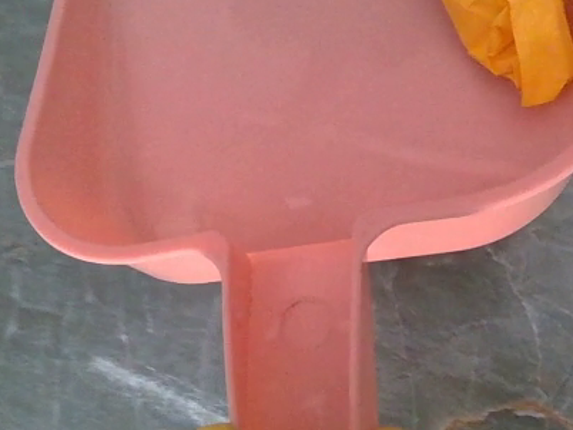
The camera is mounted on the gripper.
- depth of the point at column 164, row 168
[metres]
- 0.157m
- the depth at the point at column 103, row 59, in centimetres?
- 17.1cm
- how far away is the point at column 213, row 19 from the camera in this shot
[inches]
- 6.7in
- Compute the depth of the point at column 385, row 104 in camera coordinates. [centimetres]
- 14.6cm
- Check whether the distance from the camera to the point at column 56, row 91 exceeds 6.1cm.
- yes
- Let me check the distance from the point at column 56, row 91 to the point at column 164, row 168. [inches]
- 1.3in
